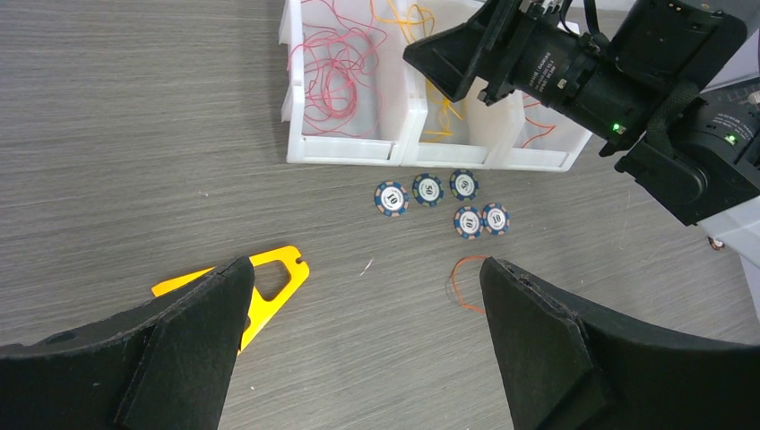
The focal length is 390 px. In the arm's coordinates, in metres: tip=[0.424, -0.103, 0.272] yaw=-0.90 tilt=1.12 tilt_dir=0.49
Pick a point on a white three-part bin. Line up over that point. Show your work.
White three-part bin: pixel (389, 136)
Spot straight below the gripper: (286, 285)
Error right in the image ≈ 0.100 m
Error up in the image ≈ 0.160 m
Image right, in the arm's axes = (cos(yaw), sin(yaw)) = (cos(-0.90), sin(-0.90)) = (0.622, -0.783)
Image up, in the arm's axes = (-sin(yaw), cos(yaw)) = (0.783, 0.622)
Move = error right * image right + error up * image up = 0.100 * (0.622, -0.783) + 0.160 * (0.783, 0.622) = (0.187, 0.021) m
New position = tip + move = (0.424, -0.103) + (0.187, 0.021) = (0.611, -0.082) m
Length of the move = sqrt(0.187^2 + 0.021^2) = 0.188 m
Lined up to begin with (within 0.02 m)? 0.188 >= 0.02, so no
